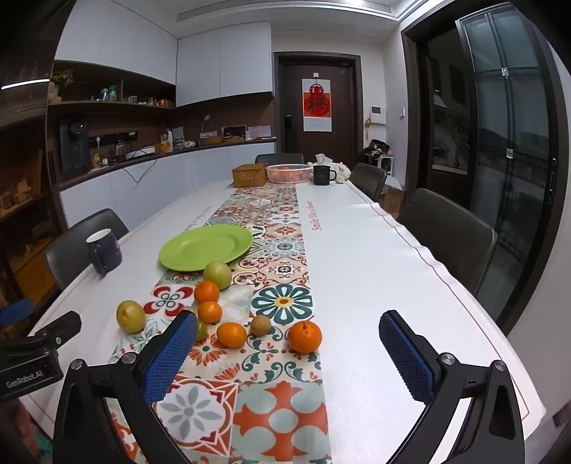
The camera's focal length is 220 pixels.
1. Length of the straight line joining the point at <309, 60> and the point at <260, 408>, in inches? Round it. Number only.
114
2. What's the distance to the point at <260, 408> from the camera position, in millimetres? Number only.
177
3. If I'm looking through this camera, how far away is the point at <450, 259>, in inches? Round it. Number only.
16
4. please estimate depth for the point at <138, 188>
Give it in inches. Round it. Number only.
48
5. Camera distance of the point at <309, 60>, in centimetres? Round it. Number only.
189
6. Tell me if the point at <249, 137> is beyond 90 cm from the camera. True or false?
True
